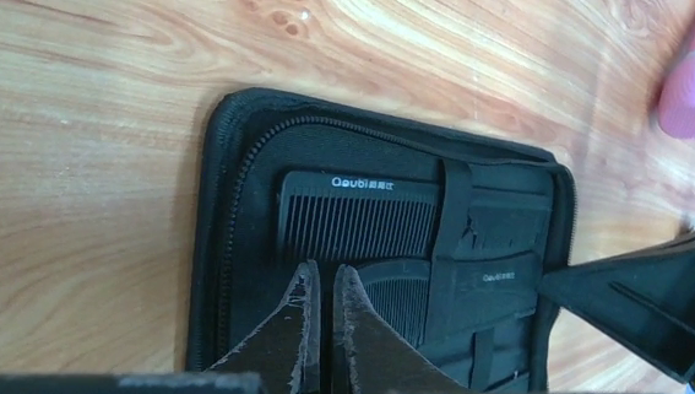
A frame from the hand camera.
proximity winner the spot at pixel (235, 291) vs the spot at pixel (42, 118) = spot at pixel (42, 118)
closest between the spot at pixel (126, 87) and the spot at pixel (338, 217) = spot at pixel (126, 87)
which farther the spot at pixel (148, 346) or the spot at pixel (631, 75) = spot at pixel (631, 75)
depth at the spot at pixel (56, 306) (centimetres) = 12
